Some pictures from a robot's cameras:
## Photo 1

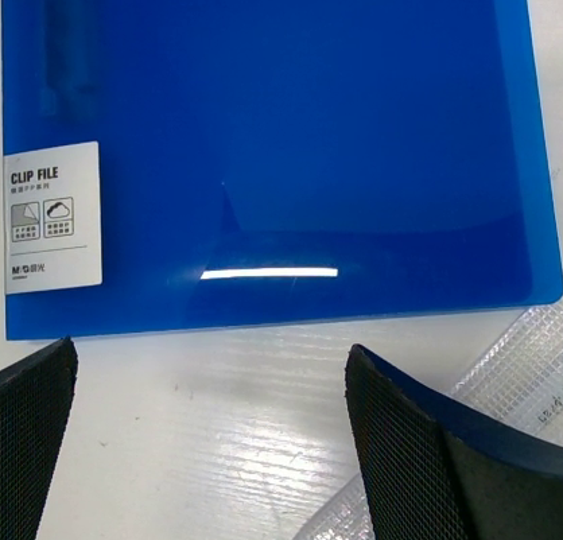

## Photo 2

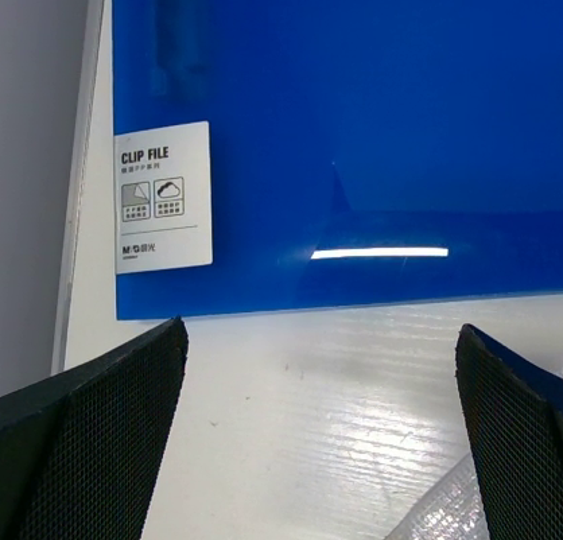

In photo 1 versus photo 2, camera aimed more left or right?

right

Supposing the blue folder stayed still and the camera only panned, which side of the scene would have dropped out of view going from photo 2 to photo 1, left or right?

left

